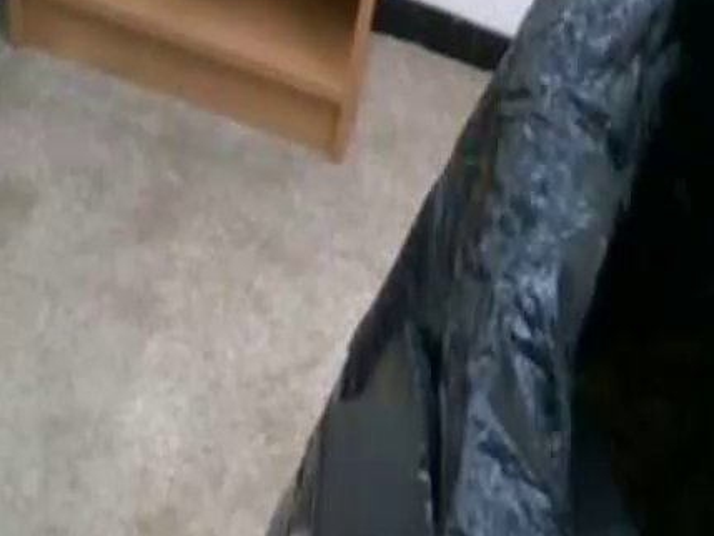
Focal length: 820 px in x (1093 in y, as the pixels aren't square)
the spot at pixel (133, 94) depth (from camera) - 0.955 meters
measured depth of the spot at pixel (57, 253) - 0.751 meters
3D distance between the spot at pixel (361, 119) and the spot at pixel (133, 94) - 0.281 meters
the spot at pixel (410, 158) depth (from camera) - 1.020 meters
